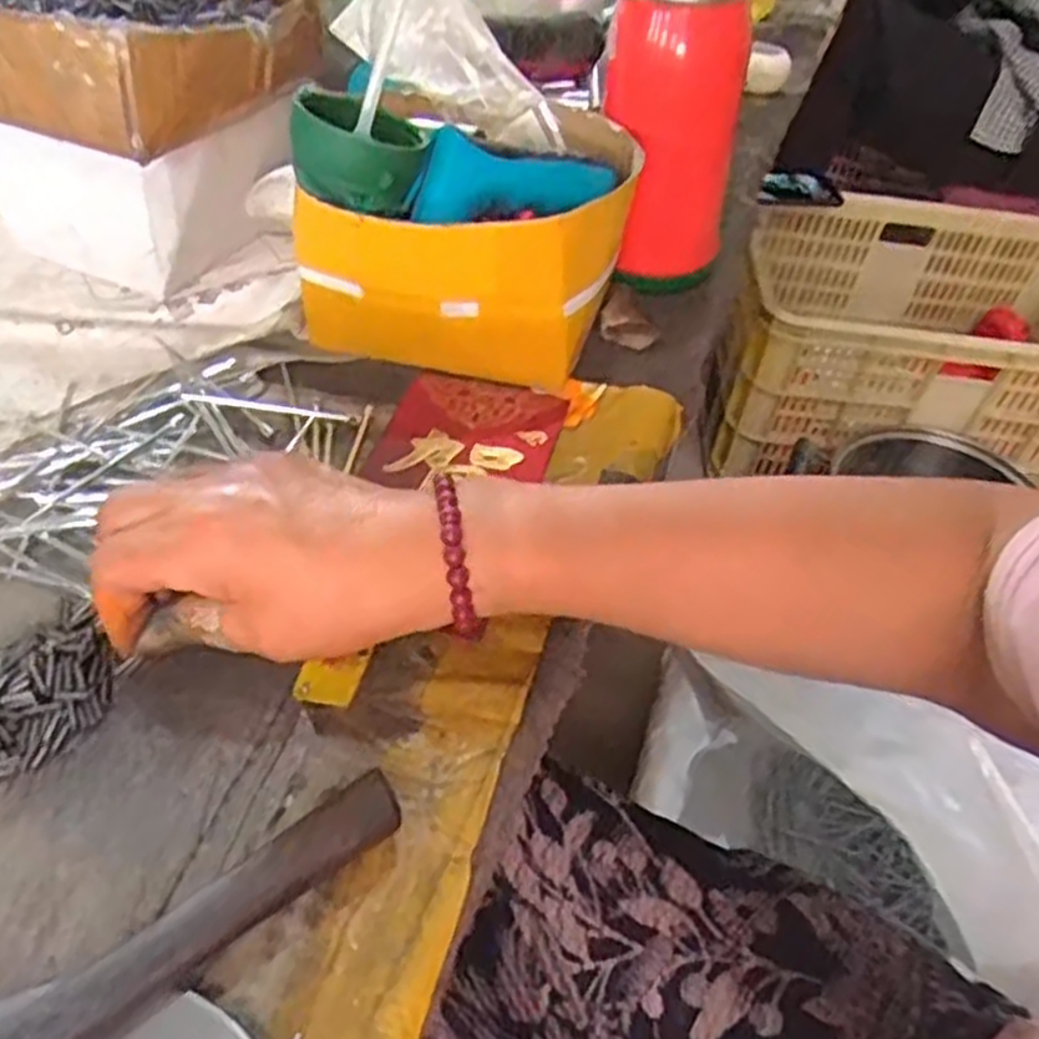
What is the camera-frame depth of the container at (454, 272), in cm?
49.2
